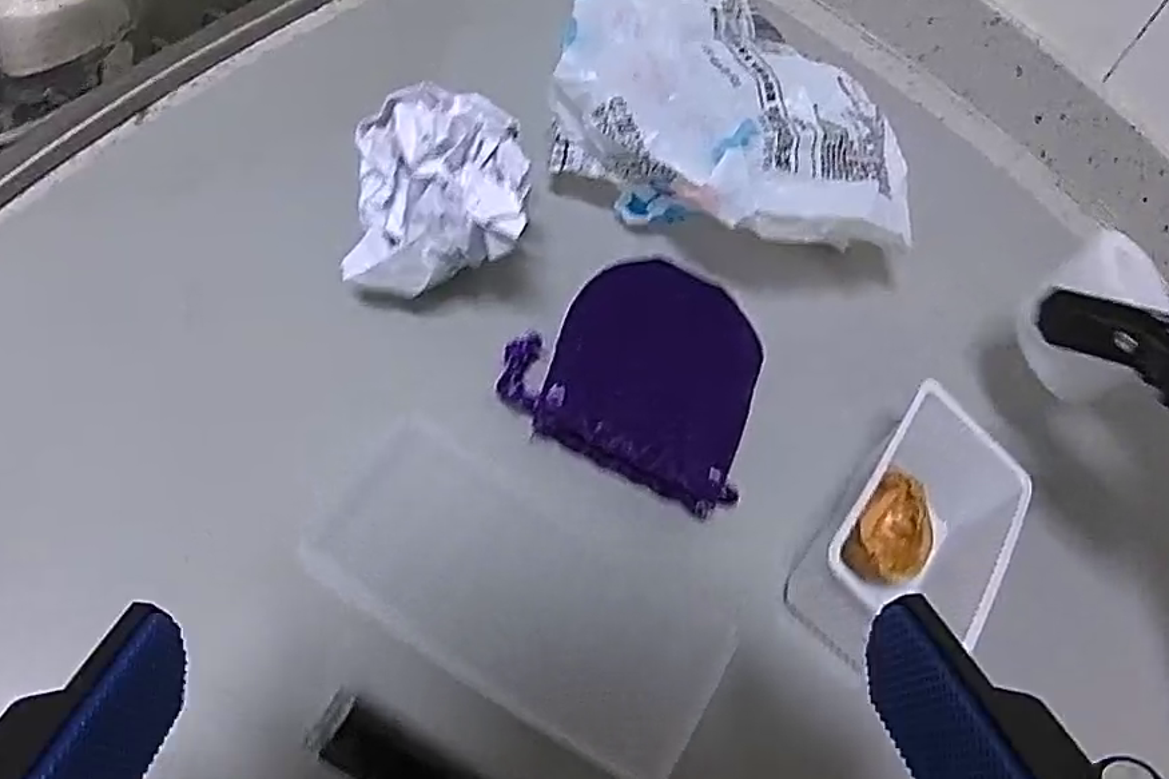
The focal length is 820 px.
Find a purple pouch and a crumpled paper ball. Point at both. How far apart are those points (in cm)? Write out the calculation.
Purple pouch: at (648, 370), depth ≈ 22.9 cm
Crumpled paper ball: at (441, 190), depth ≈ 20.9 cm
Difference in the image plane ≈ 7.3 cm
Depth difference = 22.9 − 20.9 = 2.0 cm
Distance = √(difference in the image plane² + depth difference²) = √(7.3² + 2.0²) = 7.6 cm
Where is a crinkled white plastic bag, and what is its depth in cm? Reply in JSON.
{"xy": [722, 116], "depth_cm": 25.1}
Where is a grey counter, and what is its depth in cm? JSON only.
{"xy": [120, 344], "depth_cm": 21.1}
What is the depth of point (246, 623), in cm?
18.3
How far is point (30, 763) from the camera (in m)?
0.068
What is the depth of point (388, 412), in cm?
22.1
